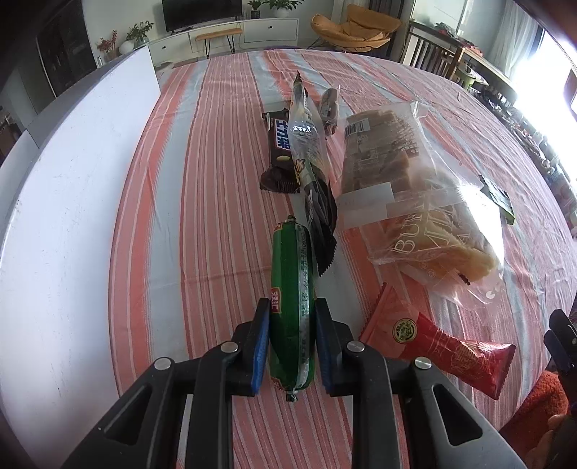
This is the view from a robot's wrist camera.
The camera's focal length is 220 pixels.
From the lens, the red packet @ <399, 331> is about 4 inches away.
The distance from the camera to the lime-green packet @ <291, 360> comes out to 4 inches.
